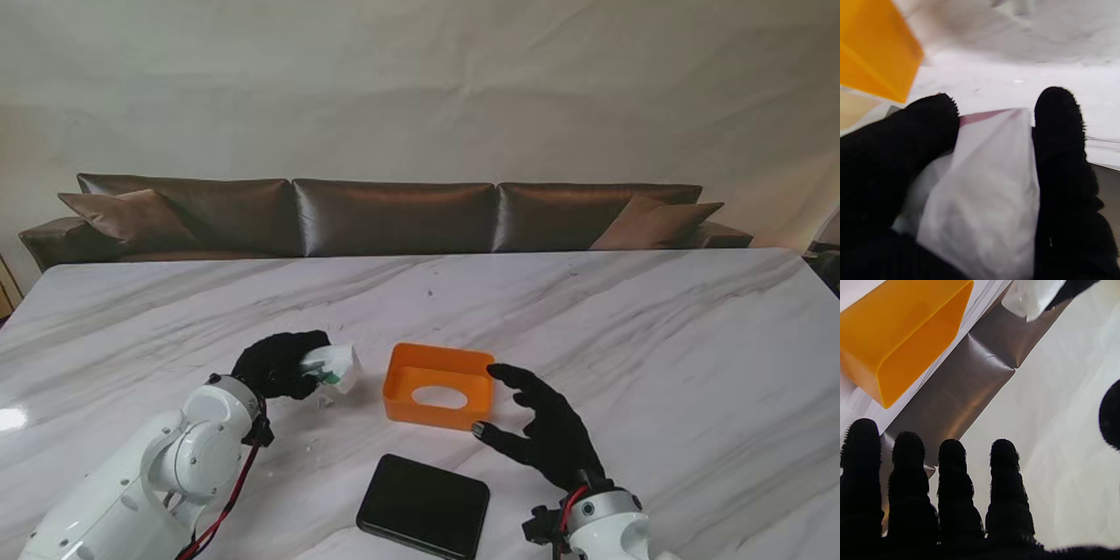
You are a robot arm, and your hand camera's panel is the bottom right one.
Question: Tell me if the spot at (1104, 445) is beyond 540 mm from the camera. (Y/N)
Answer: Y

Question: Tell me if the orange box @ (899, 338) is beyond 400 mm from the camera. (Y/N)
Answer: N

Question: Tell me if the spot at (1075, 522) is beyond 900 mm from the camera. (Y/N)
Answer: N

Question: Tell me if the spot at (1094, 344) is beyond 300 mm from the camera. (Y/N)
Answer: Y

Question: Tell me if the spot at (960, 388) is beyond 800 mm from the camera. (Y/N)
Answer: N

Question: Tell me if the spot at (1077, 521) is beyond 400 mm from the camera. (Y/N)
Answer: Y

